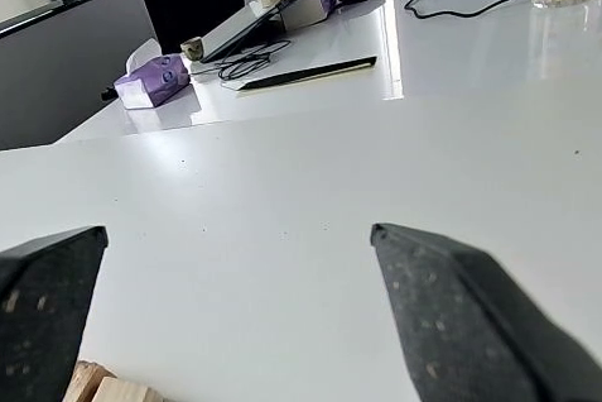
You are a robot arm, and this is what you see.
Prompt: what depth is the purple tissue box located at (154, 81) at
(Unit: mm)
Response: Depth: 733 mm.

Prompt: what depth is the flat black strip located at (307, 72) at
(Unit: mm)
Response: Depth: 596 mm.

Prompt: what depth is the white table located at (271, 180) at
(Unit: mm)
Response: Depth: 385 mm.

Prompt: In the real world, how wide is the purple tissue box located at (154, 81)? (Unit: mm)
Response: Best guess: 81 mm.

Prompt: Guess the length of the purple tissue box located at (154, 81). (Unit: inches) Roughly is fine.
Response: Best guess, 6 in.

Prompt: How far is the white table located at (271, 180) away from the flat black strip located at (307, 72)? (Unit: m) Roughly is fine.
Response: They're about 0.29 m apart.

